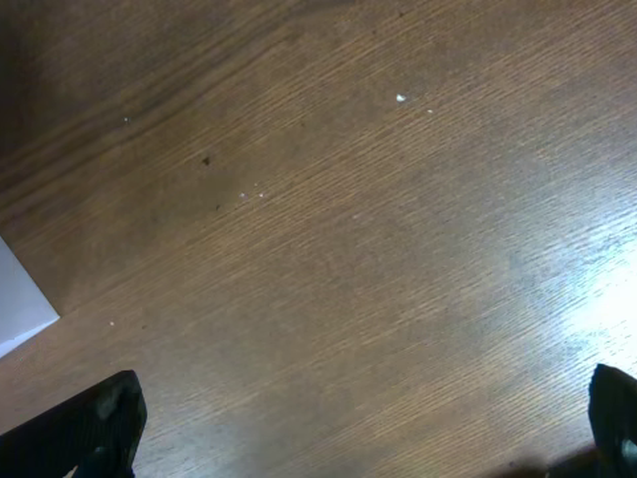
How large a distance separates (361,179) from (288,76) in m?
0.07

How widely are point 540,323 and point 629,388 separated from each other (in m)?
0.20

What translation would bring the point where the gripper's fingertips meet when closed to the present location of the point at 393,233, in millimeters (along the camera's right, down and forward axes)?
(39, -38, 165)

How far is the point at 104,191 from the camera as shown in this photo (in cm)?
27.9

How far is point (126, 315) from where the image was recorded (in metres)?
0.29

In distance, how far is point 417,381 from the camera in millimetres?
271

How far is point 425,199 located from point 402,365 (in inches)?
4.17

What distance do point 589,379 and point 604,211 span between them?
10.5 cm

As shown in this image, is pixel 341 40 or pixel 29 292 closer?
pixel 341 40

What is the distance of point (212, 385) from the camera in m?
0.29

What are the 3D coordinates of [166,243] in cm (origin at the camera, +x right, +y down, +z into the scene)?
(-9.5, 0.3, 27.9)

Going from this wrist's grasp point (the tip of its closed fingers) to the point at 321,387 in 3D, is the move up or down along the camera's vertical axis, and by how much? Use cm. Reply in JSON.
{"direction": "down", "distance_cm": 6.1}

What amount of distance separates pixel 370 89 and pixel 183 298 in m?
0.17

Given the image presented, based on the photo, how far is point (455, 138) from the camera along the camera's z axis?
0.25 meters

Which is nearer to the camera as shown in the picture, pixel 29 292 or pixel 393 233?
pixel 393 233

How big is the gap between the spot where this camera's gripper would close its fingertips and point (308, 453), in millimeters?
222

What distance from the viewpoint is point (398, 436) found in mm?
278

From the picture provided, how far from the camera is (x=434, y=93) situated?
244 mm

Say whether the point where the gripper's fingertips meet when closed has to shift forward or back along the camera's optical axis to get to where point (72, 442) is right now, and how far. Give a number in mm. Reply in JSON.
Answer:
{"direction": "back", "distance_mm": 19}

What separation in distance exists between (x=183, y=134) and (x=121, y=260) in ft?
0.30

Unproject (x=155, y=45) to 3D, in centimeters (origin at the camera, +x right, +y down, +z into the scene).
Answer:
(-9.6, -11.5, 26.1)

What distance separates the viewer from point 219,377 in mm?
288

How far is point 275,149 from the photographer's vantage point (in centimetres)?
26.1

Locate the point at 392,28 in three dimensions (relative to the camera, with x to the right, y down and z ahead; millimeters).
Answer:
(42, -120, 242)

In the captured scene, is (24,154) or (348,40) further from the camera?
(24,154)
